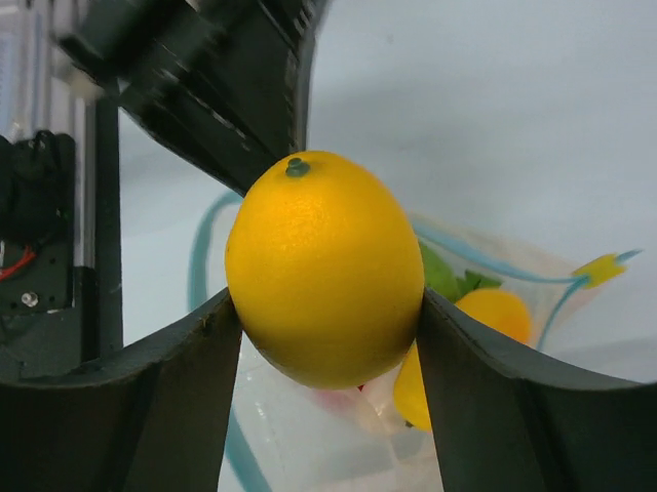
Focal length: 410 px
true width of the yellow fruit at (324, 272) ... 5.9 cm.
